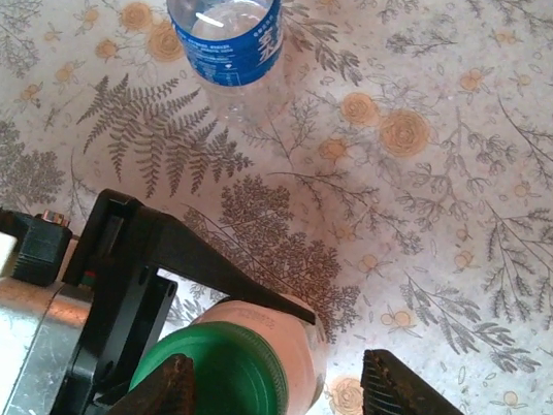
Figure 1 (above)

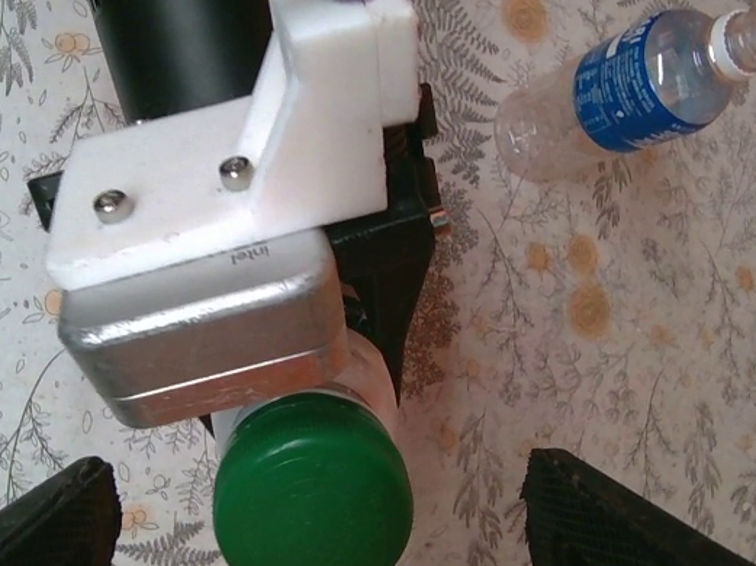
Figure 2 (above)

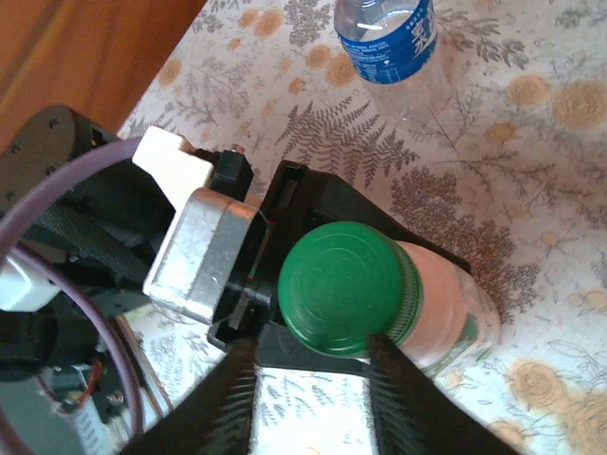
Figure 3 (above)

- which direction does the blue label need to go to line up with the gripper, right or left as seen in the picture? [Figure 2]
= left
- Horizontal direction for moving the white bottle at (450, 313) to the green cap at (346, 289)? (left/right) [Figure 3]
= left
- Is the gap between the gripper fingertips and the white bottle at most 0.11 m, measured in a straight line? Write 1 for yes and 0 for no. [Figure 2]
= 0
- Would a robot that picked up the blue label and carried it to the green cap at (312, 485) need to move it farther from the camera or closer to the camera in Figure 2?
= closer
